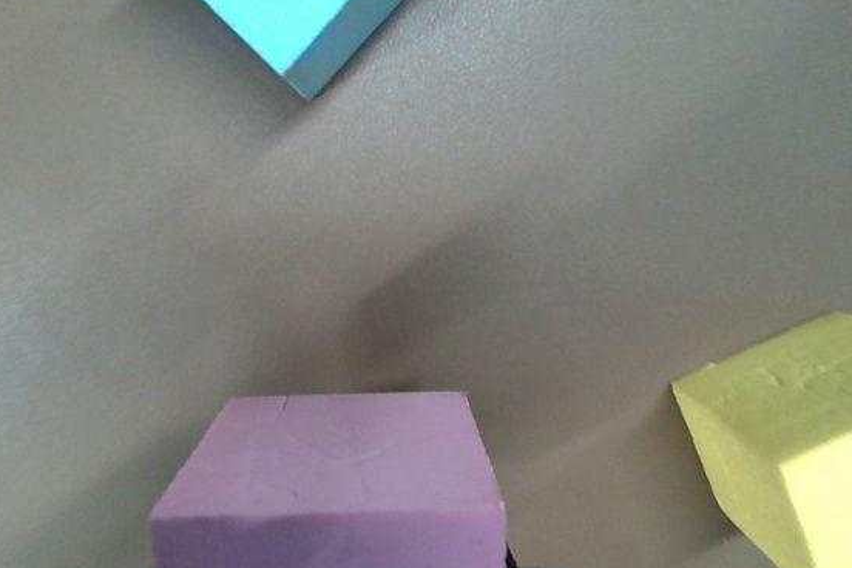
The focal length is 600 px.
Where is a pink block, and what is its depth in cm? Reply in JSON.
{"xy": [329, 528], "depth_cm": 10.4}
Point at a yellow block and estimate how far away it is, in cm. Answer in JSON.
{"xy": [781, 417], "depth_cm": 17.3}
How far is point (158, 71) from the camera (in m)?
0.179
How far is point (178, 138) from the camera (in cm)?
18.4
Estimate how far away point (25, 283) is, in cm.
19.3
